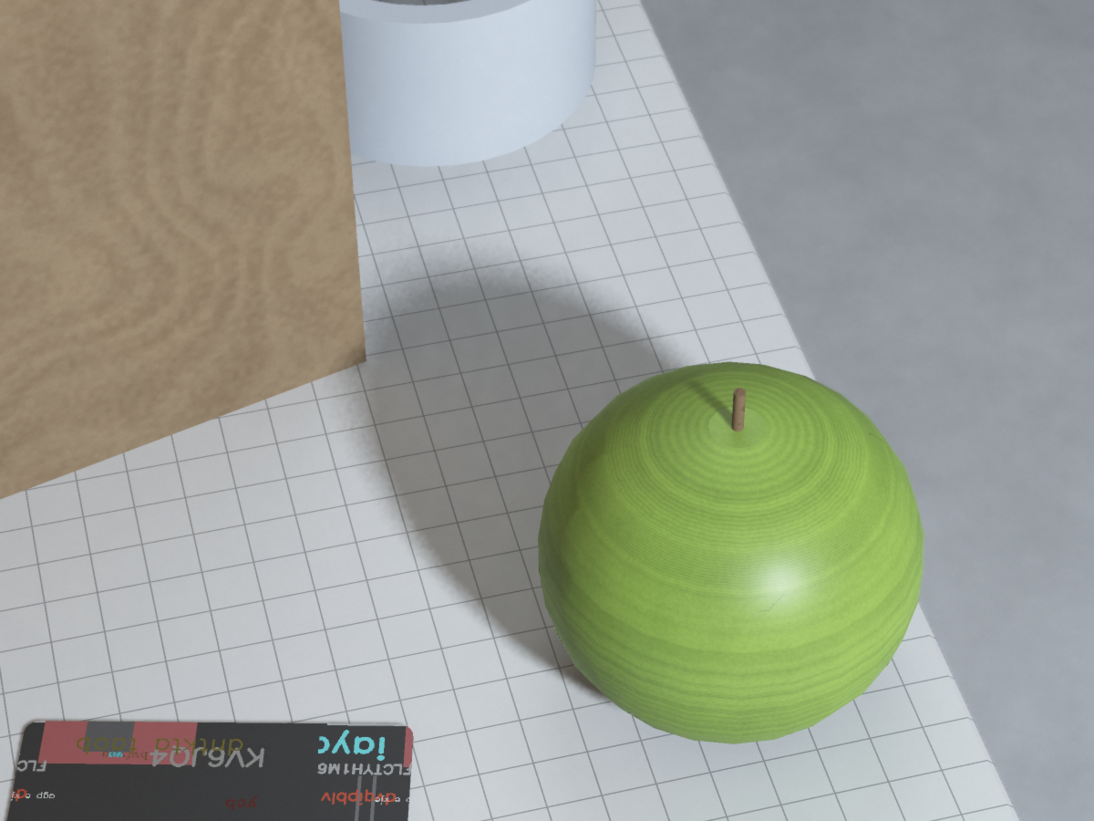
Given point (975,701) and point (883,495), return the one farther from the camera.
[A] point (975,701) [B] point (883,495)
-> A
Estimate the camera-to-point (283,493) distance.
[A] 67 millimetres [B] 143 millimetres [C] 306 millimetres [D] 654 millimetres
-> D
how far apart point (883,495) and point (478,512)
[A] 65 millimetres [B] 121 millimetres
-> B
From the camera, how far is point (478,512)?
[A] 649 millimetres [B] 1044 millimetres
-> A
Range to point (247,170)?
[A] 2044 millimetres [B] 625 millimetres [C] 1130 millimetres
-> B
